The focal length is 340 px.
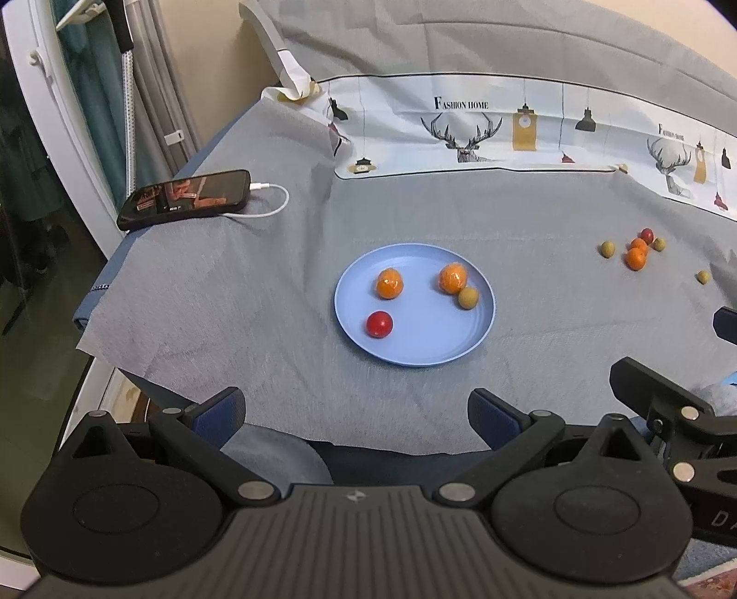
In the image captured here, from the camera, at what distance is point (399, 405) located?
1.179 ft

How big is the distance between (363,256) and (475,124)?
0.485 meters

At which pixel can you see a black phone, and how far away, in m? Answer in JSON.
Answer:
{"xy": [184, 198], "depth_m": 0.345}

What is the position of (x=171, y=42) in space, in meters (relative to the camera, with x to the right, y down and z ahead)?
(-0.581, -0.819, 0.695)

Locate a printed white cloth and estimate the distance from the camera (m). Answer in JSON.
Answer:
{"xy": [484, 134], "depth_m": 0.689}

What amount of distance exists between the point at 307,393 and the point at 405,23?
2.432 ft

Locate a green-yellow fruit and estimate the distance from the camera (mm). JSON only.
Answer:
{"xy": [468, 297], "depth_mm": 419}

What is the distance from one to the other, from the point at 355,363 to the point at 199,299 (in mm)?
187

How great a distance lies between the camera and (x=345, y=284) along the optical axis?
1.469 feet

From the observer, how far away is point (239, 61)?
2.513 feet

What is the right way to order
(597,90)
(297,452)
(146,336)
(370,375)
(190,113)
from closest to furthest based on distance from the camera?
(146,336) → (297,452) → (370,375) → (597,90) → (190,113)

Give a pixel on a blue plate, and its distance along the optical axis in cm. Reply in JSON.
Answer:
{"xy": [415, 353], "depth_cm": 39.3}

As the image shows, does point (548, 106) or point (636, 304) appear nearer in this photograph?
point (636, 304)

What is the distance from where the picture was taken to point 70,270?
0.852 m

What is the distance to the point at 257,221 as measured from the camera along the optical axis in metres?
0.376

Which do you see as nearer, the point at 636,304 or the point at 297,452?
the point at 297,452

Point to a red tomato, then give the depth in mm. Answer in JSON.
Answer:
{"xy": [379, 324], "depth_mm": 398}

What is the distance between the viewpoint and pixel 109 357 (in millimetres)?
235

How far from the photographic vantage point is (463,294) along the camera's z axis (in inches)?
16.61

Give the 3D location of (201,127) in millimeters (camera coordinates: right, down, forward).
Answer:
(-524, -598, 934)

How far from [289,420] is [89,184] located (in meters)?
1.024

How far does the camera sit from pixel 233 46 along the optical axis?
728mm
